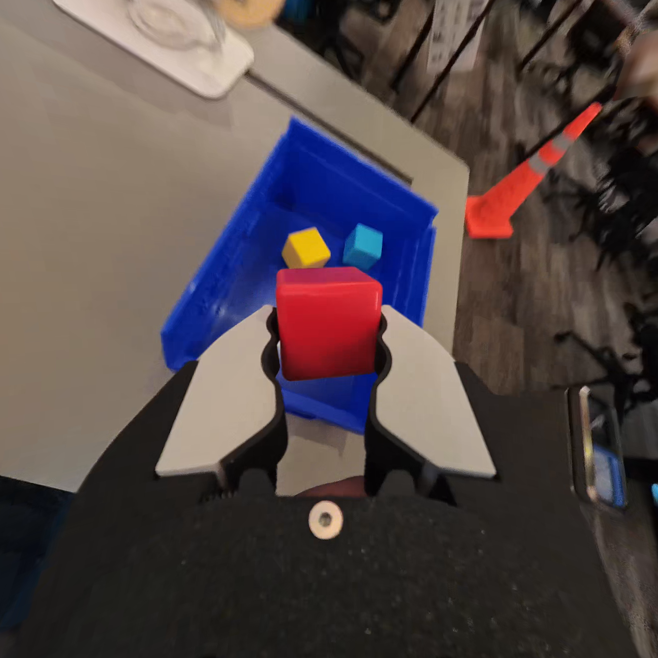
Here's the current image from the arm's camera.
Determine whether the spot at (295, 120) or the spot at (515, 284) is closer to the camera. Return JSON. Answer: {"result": "spot at (295, 120)"}
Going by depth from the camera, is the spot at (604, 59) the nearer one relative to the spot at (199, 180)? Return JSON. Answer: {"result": false}
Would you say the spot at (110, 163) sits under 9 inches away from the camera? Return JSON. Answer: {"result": false}
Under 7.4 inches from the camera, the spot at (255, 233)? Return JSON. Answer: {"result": false}
